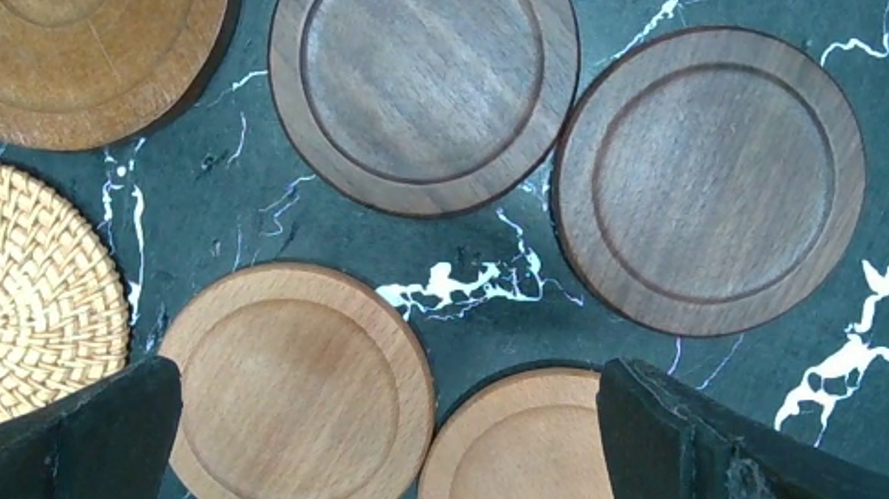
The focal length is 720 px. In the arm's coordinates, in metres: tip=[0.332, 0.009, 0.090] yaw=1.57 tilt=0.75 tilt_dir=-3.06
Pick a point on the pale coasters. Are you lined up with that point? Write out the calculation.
Pale coasters: pixel (297, 400)
Going straight down, the gripper lands at: (412, 311)
Offset right in the picture ≈ -0.036 m
Offset up in the picture ≈ -0.028 m
Picture right, in the arm's axes = (cos(yaw), sin(yaw)) = (cos(1.57), sin(1.57)) = (0.001, 1.000)
Picture up, in the arm's axes = (-sin(yaw), cos(yaw)) = (-1.000, 0.001)
Move = offset right × picture right + offset up × picture up = -0.036 × (0.001, 1.000) + (-0.028) × (-1.000, 0.001) = (0.028, -0.036) m
Goal = tip + move = (0.332, 0.009) + (0.028, -0.036) = (0.360, -0.027) m
Distance to move = √(0.028² + (-0.036)²) = 0.046 m
Lined up (within 0.02 m)? 0.046 ≥ 0.02, so no
